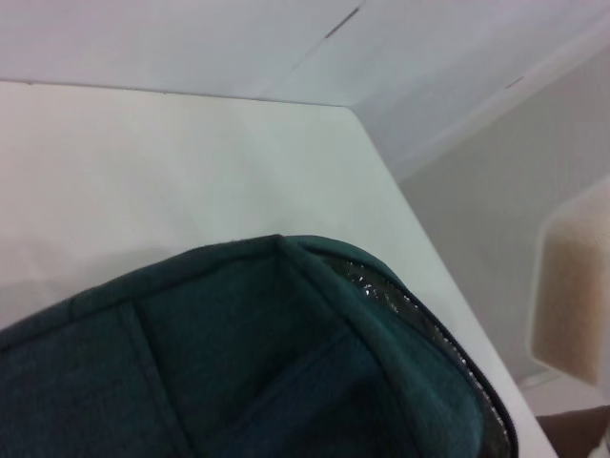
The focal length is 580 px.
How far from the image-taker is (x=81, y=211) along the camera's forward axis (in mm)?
394

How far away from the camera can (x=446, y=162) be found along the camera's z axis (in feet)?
5.497

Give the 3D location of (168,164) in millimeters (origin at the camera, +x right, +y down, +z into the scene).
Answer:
(-109, -56, 483)

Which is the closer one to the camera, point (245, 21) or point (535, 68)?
point (245, 21)

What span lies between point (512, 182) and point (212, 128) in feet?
4.100

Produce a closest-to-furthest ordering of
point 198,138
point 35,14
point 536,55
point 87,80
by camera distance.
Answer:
point 35,14
point 87,80
point 198,138
point 536,55

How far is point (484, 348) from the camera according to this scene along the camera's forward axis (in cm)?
77.2

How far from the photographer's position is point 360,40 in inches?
24.94

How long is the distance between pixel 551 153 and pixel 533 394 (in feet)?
2.306

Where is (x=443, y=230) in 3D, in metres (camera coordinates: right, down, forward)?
(0.426, -0.006, 1.716)

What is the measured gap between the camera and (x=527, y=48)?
1.014 m

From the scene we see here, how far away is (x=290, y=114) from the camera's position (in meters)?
0.683

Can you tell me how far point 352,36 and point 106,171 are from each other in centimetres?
31.3

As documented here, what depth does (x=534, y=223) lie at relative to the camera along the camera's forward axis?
1605 millimetres

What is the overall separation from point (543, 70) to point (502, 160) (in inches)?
14.33

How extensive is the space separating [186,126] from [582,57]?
3.944ft

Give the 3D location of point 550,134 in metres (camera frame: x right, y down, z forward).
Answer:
(0.661, -0.259, 1.543)

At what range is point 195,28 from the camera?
456 mm

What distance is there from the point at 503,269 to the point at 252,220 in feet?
4.264

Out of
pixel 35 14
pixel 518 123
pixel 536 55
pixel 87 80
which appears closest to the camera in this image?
pixel 35 14

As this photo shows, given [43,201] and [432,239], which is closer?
[43,201]

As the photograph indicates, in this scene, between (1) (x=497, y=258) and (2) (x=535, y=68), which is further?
(1) (x=497, y=258)

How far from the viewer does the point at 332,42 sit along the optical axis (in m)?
0.600
